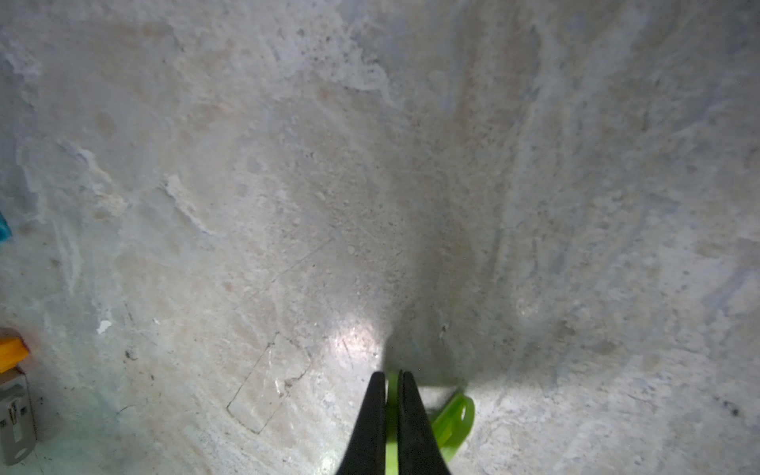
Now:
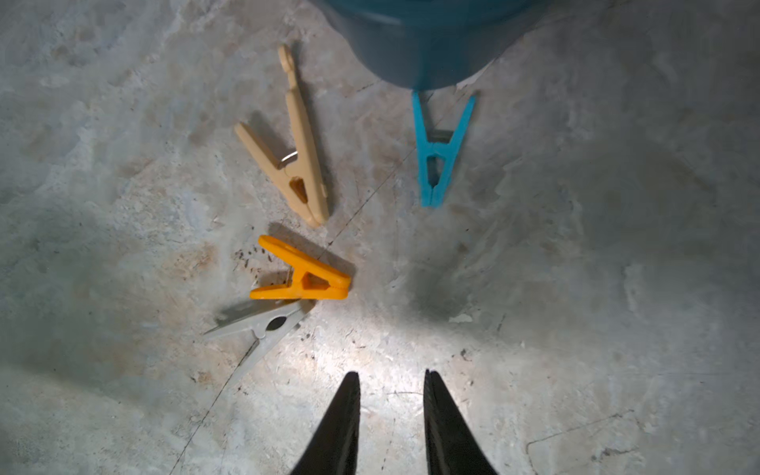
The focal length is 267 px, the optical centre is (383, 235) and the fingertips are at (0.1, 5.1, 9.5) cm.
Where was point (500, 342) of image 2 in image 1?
[142, 330]
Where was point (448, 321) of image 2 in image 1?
[98, 333]
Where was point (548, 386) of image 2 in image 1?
[201, 348]
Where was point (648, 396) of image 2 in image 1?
[281, 308]
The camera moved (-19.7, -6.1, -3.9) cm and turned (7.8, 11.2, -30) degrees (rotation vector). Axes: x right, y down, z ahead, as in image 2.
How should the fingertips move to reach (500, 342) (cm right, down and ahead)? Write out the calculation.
Same point in image 1: (142, 330)
Lens distortion: small
With the camera's turn undone = (142, 330) rotated by (-7.8, -11.2, 30) degrees = (-16, 209)
Shift in x = -16 - 500 = -516 px
Pixels from centre = -16 - 383 = -399 px
Depth = (focal length * move right - pixels from centre * move ahead) / shift = (267 * (-19.7) - (-399) * (-3.9)) / (-516) = (-5259.9 - 1556.1) / (-516) = -6816 / (-516) = 13.2 cm
Right of the camera: about 5.8 cm
Down from the camera: about 5.0 cm
Offset = (right, down, depth) - fingertips = (5.8, 5.0, 13.2) - (0.1, 5.1, 9.5) = (5.7, -0.1, 3.7) cm
Is that point where the fingertips would close? no
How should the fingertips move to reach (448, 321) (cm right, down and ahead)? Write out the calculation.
Same point in image 1: (98, 333)
Lens distortion: small
With the camera's turn undone = (98, 333) rotated by (-7.8, -11.2, 30) degrees = (-83, 182)
Shift in x = -83 - 448 = -531 px
Pixels from centre = -83 - 383 = -466 px
Depth = (focal length * move right - pixels from centre * move ahead) / shift = (267 * (-19.7) - (-466) * (-3.9)) / (-531) = (-5259.9 - 1817.4) / (-531) = -7077.3 / (-531) = 13.3 cm
Right of the camera: about 3.3 cm
Down from the camera: about 4.0 cm
Offset = (right, down, depth) - fingertips = (3.3, 4.0, 13.3) - (0.1, 5.1, 9.5) = (3.2, -1.1, 3.8) cm
Is that point where the fingertips would close? no
